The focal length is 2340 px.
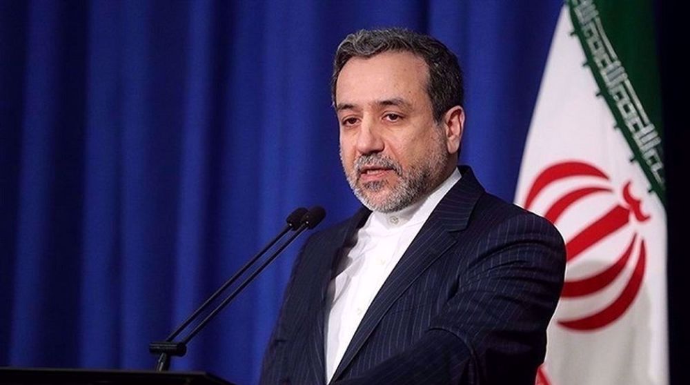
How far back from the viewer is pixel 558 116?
652 centimetres

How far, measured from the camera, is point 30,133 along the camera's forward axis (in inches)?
321

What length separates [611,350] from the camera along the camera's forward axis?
6.11m

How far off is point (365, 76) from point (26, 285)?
9.03 feet

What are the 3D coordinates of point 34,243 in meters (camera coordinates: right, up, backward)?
(-1.07, -0.18, -8.05)

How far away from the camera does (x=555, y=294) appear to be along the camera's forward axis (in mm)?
4953

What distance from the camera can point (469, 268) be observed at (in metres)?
4.96

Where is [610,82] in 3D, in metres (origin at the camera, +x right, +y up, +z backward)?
(0.72, 0.30, -6.38)

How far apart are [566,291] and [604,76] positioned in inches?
24.8

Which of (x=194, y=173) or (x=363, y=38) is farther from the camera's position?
(x=194, y=173)

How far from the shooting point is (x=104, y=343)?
795 cm

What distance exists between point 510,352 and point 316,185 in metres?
2.90

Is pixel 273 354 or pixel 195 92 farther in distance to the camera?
pixel 195 92

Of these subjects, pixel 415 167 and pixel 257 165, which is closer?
pixel 415 167

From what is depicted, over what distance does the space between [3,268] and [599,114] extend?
263 centimetres

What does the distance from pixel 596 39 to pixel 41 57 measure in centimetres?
250

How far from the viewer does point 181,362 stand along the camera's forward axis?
7.64 metres

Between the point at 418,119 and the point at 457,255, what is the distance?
60cm

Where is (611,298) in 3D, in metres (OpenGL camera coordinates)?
(0.69, -0.28, -6.09)

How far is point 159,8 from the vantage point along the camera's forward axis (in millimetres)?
8148

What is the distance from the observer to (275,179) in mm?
7625
